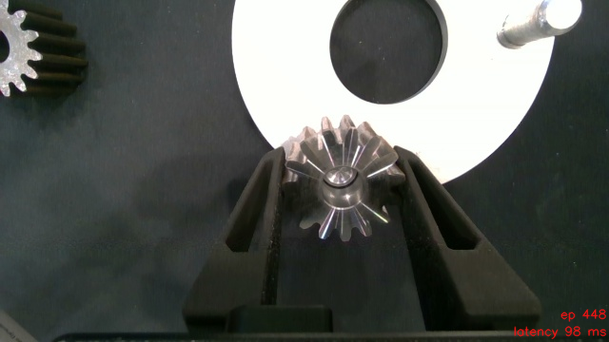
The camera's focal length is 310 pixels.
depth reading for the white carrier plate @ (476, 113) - 13.6 cm
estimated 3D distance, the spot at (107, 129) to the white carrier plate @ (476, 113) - 18.1 cm
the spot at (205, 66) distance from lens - 14.8 cm
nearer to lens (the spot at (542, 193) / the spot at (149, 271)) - The spot at (542, 193)
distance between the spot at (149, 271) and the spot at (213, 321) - 14.1 cm
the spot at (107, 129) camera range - 16.0 cm
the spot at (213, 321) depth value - 6.3 cm
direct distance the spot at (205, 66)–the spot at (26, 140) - 10.8 cm
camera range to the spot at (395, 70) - 14.0 cm
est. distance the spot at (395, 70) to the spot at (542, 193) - 9.5 cm
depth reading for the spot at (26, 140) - 16.4 cm
